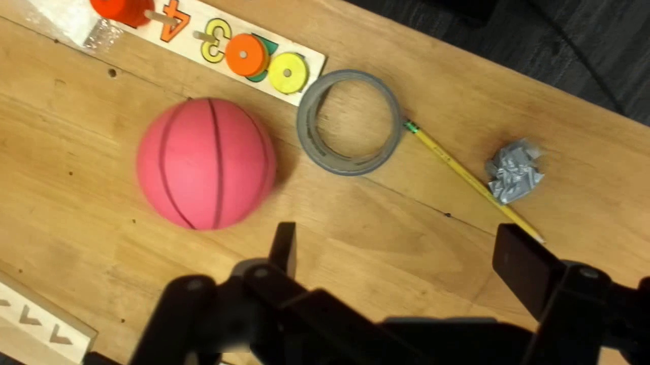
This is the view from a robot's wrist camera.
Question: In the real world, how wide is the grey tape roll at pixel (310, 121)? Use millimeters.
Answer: 90 mm

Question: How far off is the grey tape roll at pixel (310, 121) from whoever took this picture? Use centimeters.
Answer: 34.4 cm

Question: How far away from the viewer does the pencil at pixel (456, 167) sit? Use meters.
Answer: 0.351 m

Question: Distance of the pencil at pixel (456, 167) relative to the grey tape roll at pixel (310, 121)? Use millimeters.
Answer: 144 mm

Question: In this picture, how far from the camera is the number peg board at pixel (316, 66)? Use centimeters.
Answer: 34.5 cm

